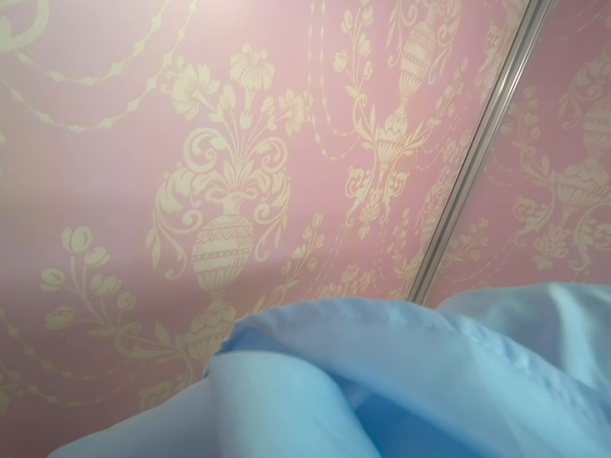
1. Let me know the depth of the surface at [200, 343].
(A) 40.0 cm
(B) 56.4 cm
A
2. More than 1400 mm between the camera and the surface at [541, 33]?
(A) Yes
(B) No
B
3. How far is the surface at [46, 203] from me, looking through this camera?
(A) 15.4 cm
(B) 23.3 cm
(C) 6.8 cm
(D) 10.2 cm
B
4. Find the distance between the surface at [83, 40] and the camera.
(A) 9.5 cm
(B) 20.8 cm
B
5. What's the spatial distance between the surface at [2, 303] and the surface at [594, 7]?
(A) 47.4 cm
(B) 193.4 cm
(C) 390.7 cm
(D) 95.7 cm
D
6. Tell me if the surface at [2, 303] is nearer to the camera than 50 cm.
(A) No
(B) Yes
B
